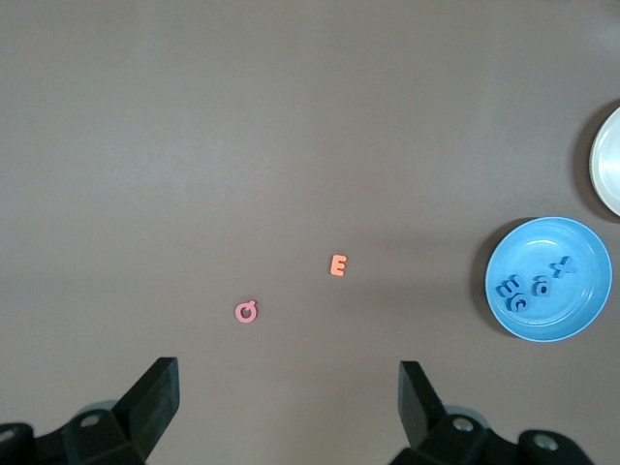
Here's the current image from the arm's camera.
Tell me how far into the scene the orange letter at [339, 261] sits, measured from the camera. Its depth is about 585mm.
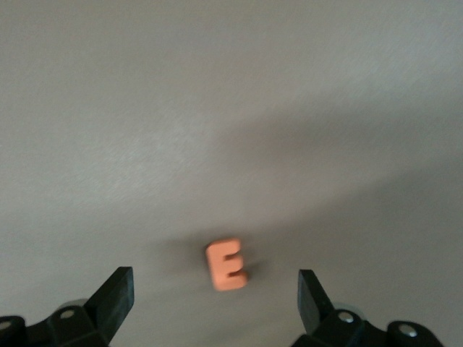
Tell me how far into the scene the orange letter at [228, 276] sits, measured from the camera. Its depth is about 183mm.
